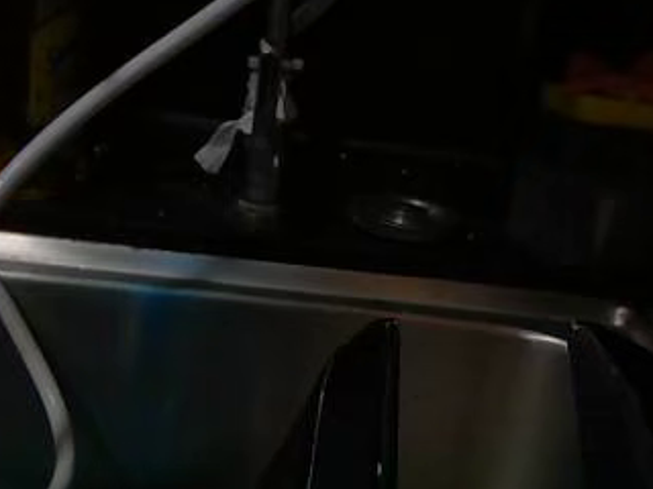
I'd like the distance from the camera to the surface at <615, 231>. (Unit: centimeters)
54.4 centimeters

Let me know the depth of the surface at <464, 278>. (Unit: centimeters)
54.2 centimeters

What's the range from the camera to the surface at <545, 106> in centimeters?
54.5 centimeters

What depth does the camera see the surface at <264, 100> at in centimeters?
51.5 centimeters

